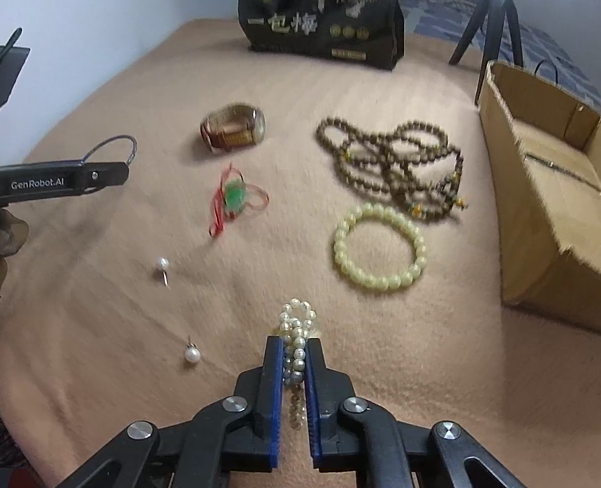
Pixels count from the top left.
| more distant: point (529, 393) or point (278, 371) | Point (529, 393) |
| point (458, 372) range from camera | 13.8 centimeters |
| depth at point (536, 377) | 12.8 centimeters |
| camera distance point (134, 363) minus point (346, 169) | -6.5 centimeters |
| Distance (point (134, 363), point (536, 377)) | 24.4 centimeters |
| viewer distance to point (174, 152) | 26.2 centimeters |
